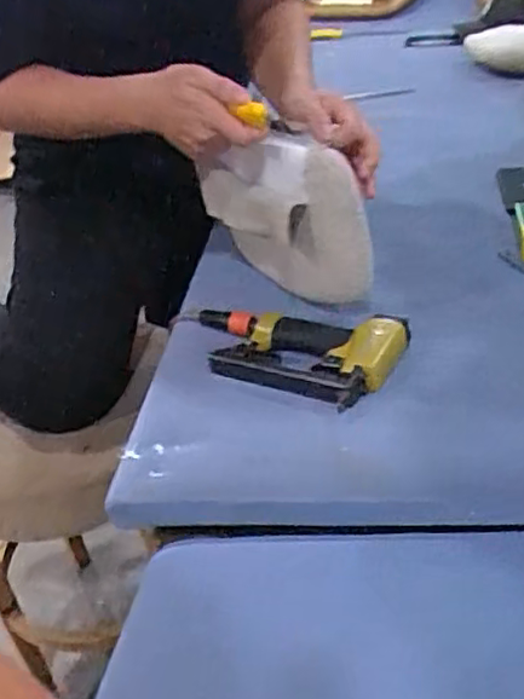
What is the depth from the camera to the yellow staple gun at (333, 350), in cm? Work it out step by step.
Edges: (198, 321), (410, 328)
True size parallel to the image plane ≈ 24.0 cm
Apparent size = √((410 - 198)² + (328 - 321)²) = 212 px
Focal length ≈ 750 px
Depth = focal length × true size / apparent size = 750 × 24.0 / 212 = 84.9 cm
